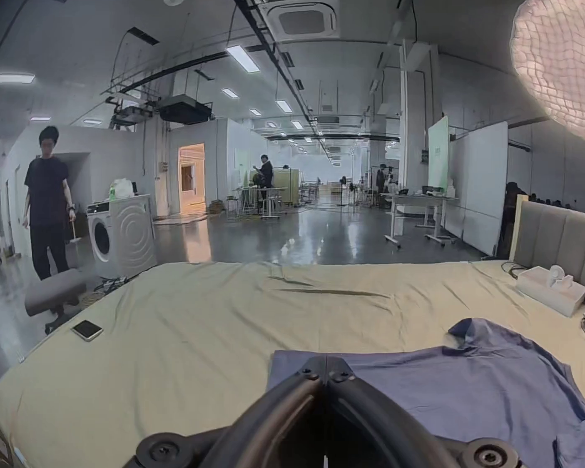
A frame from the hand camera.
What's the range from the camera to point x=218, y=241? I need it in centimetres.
389 centimetres.
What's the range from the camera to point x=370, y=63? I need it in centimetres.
550 centimetres.
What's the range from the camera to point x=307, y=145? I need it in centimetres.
714 centimetres.
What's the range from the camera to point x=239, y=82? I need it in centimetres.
633 centimetres.
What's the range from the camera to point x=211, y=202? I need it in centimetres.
697 centimetres.
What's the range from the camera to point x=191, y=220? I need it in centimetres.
609 centimetres.
